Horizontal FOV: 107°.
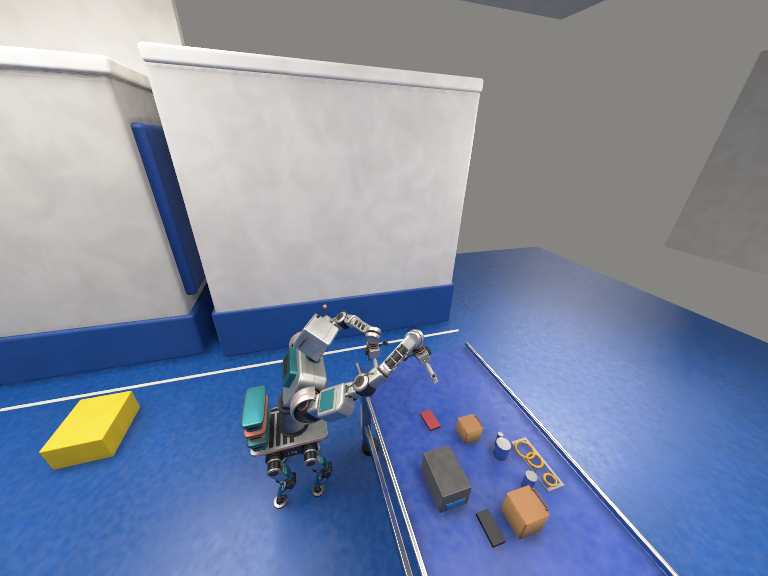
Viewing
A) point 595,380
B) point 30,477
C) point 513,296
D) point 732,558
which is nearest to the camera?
point 732,558

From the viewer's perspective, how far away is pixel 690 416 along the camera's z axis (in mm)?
2754

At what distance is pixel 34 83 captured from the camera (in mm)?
2057

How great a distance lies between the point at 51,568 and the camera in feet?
5.473

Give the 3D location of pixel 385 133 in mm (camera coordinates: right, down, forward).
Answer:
(15, -1517, 2767)

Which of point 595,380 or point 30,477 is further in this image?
point 595,380

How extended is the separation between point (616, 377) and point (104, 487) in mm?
4841

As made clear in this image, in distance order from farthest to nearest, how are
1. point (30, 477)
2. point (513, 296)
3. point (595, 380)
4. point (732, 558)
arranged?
point (513, 296)
point (595, 380)
point (30, 477)
point (732, 558)

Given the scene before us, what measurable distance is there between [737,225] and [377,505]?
963.3cm

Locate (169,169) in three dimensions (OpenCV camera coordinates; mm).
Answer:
(-2145, -1185, 2818)

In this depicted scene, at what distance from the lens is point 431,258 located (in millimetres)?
3569

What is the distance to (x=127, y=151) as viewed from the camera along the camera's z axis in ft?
7.787

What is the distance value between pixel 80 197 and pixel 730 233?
37.277 feet

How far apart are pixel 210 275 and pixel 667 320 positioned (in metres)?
6.309

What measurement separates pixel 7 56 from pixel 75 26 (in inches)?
60.56

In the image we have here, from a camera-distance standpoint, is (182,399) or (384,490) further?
(182,399)

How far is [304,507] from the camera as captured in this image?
78.00 inches

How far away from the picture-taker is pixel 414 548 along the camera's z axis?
43.42 inches

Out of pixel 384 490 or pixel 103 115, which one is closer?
pixel 384 490

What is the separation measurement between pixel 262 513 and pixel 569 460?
77.68 inches

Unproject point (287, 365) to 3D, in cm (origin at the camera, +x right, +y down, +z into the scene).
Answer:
(-57.3, 46.1, 167.5)

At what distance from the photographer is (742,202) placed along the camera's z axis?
20.582ft

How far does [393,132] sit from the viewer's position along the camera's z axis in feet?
9.137
